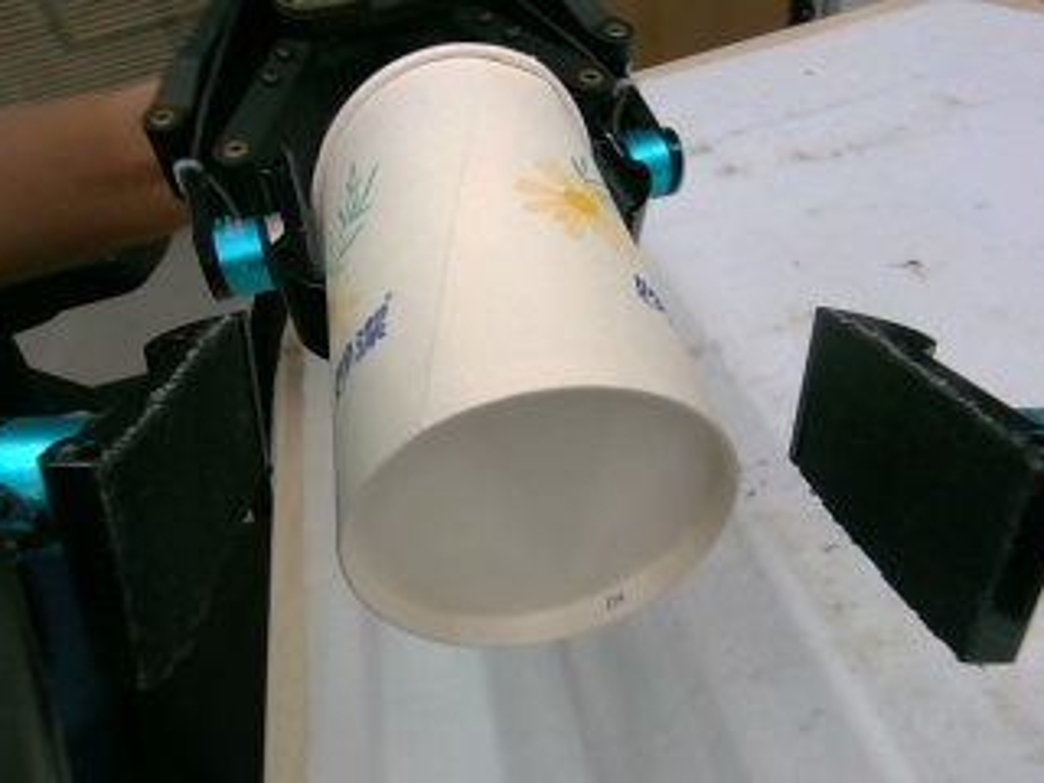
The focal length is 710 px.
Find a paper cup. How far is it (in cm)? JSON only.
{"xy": [536, 464], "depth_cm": 7.7}
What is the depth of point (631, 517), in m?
0.084
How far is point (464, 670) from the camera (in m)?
0.193
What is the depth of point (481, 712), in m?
0.183
